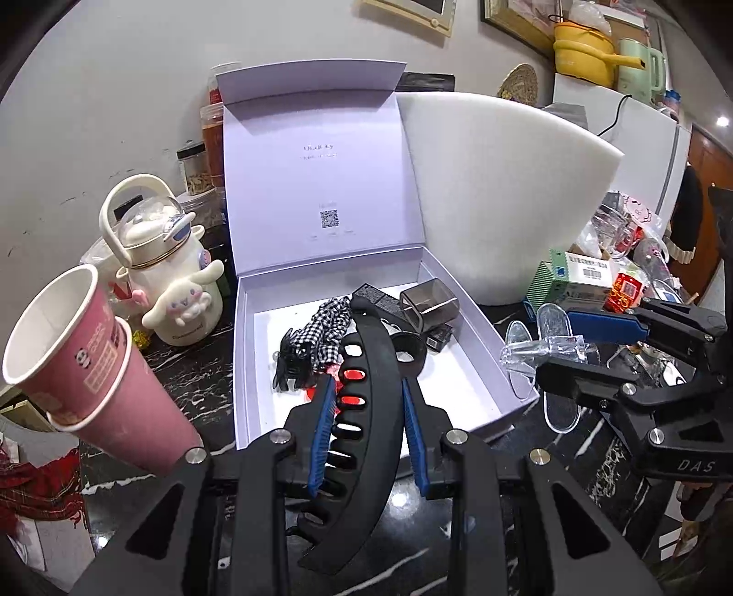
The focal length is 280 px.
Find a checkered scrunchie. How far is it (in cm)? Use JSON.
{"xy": [325, 326], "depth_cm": 26.9}
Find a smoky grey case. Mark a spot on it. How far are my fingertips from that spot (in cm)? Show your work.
Where the fingertips would meet: at (364, 383), depth ≈ 13.1 cm
Smoky grey case: at (429, 305), depth ≈ 25.8 cm
Forward = object depth - fingertip depth = 25.8 - 13.1 = 12.7 cm
Right of the fingertips ≈ 6.0 cm
Down from the fingertips ≈ -3.9 cm
Total distance = √(forward² + right² + down²) = √(12.7² + 6.0² + (-3.9)²) = 14.6 cm
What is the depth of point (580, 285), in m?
0.270
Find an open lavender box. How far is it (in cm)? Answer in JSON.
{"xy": [257, 367], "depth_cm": 26.6}
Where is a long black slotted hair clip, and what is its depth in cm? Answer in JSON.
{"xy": [367, 436], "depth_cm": 10.0}
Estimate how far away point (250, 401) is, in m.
0.215
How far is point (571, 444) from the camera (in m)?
0.198
